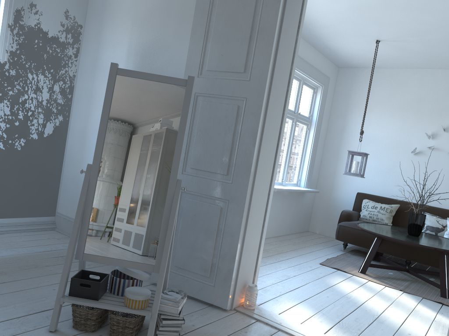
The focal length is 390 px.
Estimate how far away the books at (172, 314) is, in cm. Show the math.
Opposite edges: (158, 314), (183, 313)
True span ≈ 14.2 cm
Apparent span = √((183 - 158)² + (314 - 313)²) = 25 px
Distance from the camera = focal length × true span / apparent span = 390 × 14.2 / 25 = 221.5 cm
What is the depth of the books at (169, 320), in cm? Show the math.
Opposite edges: (157, 318), (184, 322)
True span ≈ 16.0 cm
Apparent span = √((184 - 157)² + (322 - 318)²) = 27 px
Distance from the camera = focal length × true span / apparent span = 390 × 16.0 / 27 = 231.1 cm
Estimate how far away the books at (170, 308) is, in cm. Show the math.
Opposite edges: (159, 305), (185, 302)
True span ≈ 15.0 cm
Apparent span = √((185 - 159)² + (305 - 302)²) = 26 px
Distance from the camera = focal length × true span / apparent span = 390 × 15.0 / 26 = 225.0 cm
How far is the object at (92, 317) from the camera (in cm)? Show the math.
Opposite edges: (72, 316), (108, 316)
True span ≈ 20.7 cm
Apparent span = 108 - 72 = 36 px
Distance from the camera = focal length × true span / apparent span = 390 × 20.7 / 36 = 224.2 cm
